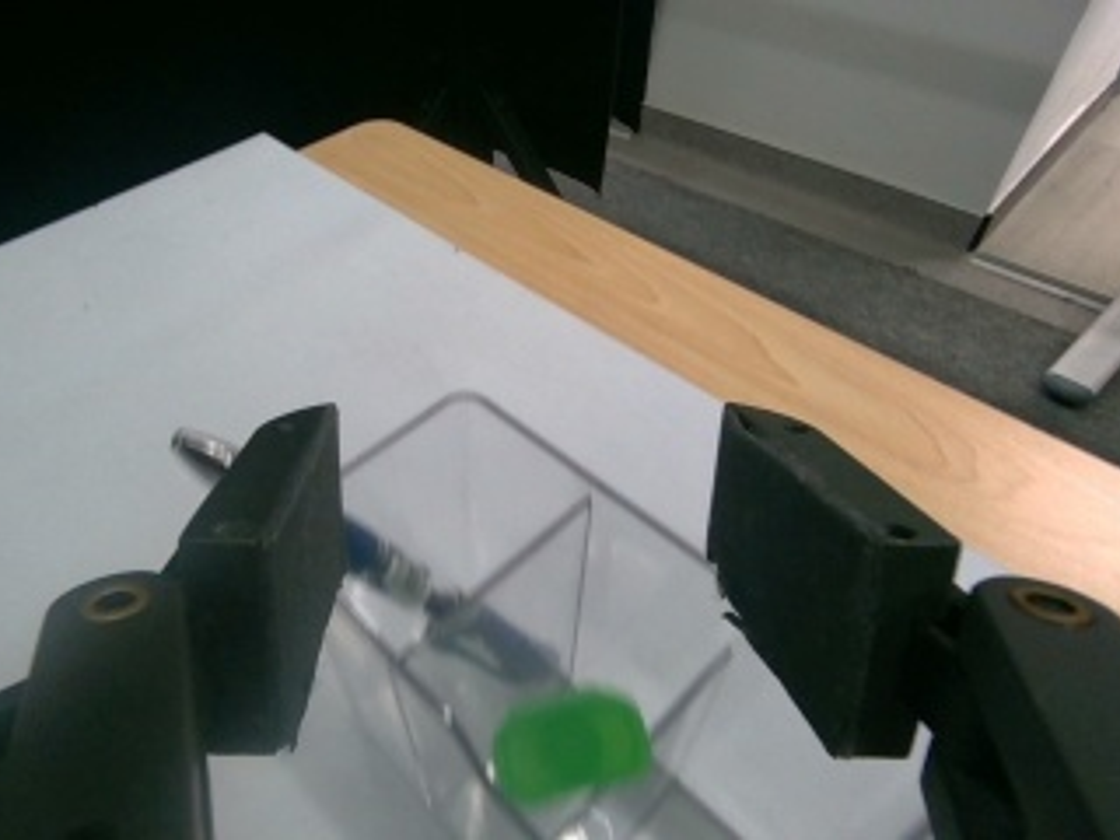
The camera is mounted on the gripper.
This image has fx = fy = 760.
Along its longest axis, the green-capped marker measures 2.4 cm.
